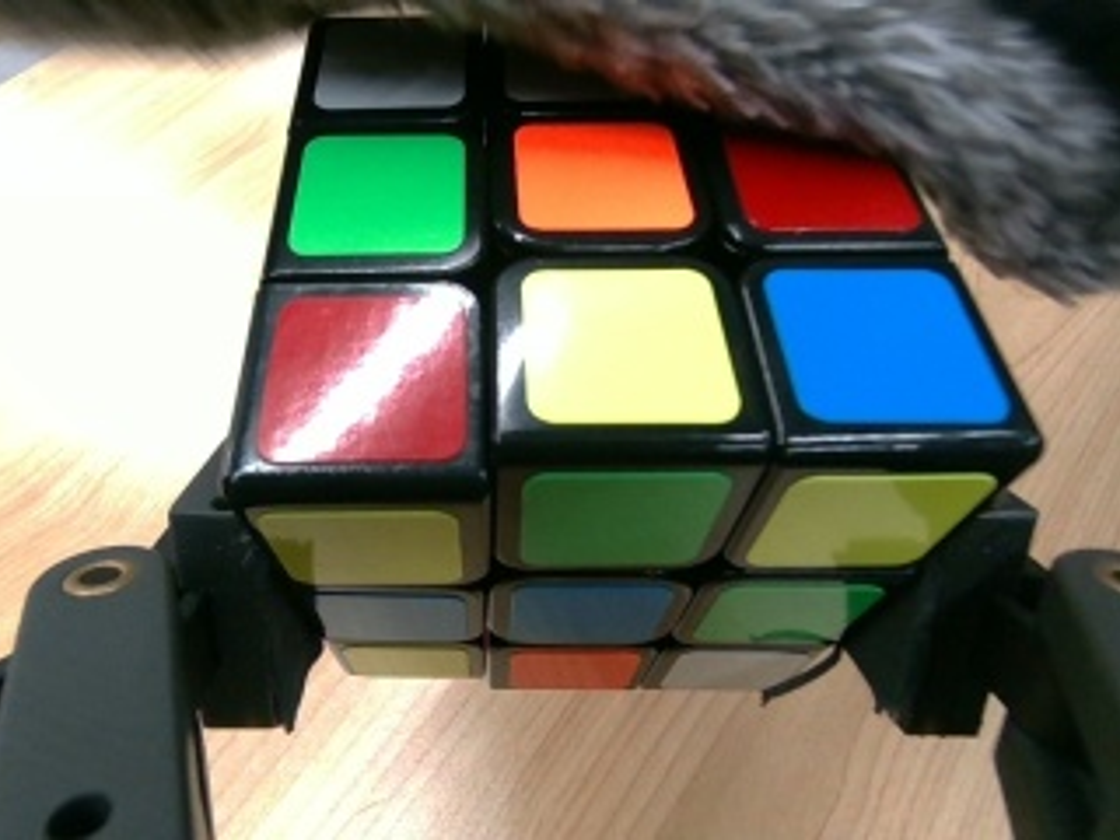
the puzzle cube breadth (cm)	6.6
